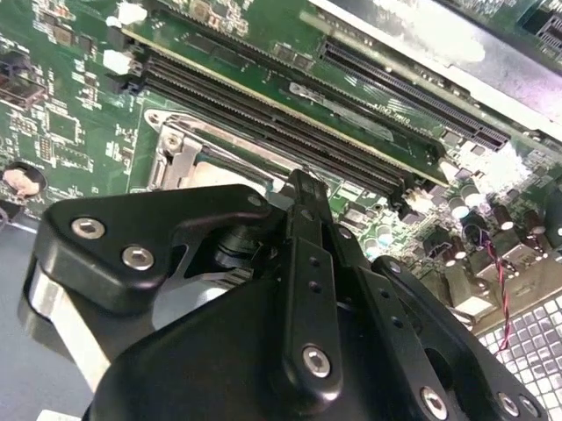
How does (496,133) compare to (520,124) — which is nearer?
(520,124)

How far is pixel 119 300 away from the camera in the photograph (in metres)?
0.067

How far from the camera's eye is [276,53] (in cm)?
14.7

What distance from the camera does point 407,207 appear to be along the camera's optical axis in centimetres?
17.2

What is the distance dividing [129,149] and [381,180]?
0.447ft

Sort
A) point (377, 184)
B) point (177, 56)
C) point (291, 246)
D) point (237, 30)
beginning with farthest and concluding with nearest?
point (377, 184) → point (237, 30) → point (177, 56) → point (291, 246)

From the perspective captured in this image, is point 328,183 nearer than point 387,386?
No

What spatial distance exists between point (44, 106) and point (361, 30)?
174 millimetres

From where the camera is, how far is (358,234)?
20.9cm

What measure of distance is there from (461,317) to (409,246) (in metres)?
0.051

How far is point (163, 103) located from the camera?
6.64 inches

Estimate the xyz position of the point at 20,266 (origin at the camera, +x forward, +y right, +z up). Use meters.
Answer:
(0.217, -0.164, -0.037)

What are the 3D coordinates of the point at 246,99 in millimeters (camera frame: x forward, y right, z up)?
(159, -15, 50)

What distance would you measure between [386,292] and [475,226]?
11.5 cm

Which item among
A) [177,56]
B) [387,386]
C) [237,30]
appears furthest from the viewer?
[237,30]

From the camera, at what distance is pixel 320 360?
6.5 cm

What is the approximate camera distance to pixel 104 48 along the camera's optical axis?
6.06 inches

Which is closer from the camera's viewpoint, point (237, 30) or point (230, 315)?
point (230, 315)

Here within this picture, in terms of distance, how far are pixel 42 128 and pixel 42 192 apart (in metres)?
0.052

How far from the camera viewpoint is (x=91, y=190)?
0.214 m

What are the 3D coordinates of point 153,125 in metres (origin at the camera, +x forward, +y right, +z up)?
(0.175, -0.064, 0.041)

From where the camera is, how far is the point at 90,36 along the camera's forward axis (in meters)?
0.151

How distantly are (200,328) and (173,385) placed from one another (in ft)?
0.043
